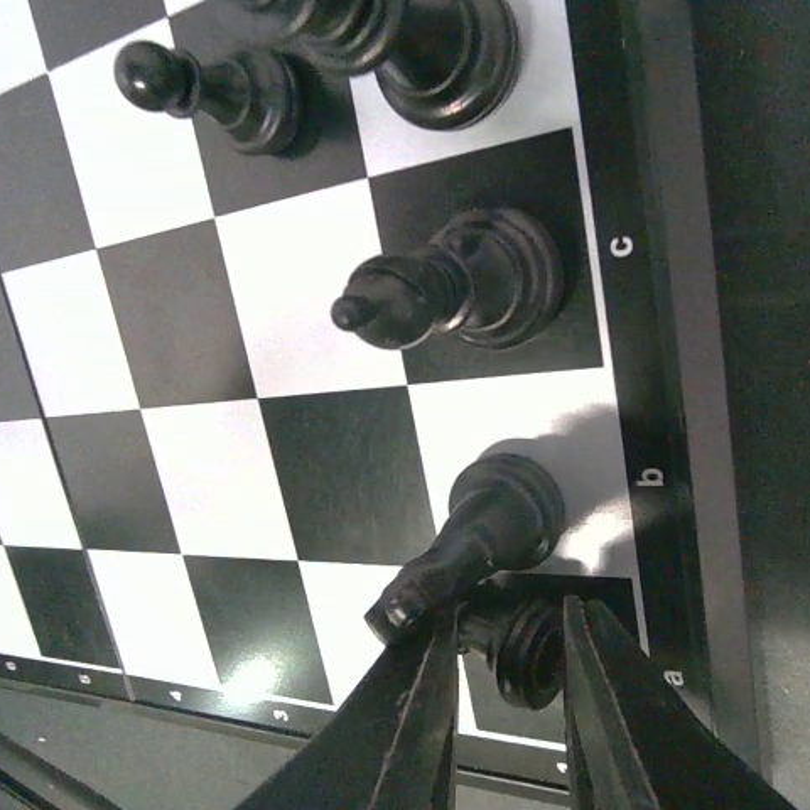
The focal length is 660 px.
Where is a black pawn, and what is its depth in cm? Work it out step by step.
Location: (248, 91)
Edges: (121, 92), (300, 105)
Apparent size = √((300 - 121)² + (105 - 92)²) = 179 px
Real size ≈ 2.4 cm
Depth = focal length × real size / apparent size = 660 × 2.4 / 179 = 8.8 cm
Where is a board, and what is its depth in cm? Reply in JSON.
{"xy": [199, 473], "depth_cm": 12.8}
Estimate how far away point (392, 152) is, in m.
0.095
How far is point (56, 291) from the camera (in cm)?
13.2
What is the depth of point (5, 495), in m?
0.158
